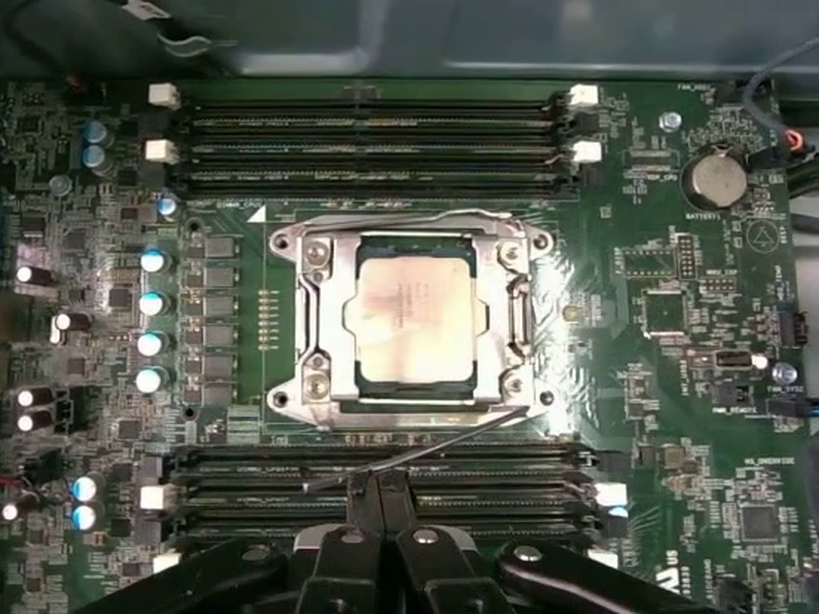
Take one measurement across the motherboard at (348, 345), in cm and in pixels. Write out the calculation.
True size ≈ 28.2 cm
Edges: (12, 345), (801, 345)
Apparent size = 801 − 12 = 789 px
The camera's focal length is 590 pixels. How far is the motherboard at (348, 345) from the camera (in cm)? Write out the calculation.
Depth = focal length × true size ÷ apparent size = 590 × 28.2 ÷ 789 = 21.1 cm
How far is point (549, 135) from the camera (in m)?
0.21
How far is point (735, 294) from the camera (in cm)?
21.5
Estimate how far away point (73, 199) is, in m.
0.21
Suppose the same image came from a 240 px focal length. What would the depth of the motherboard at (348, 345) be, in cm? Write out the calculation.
Depth = focal length × true size ÷ apparent size = 240 × 28.2 ÷ 789 = 8.6 cm
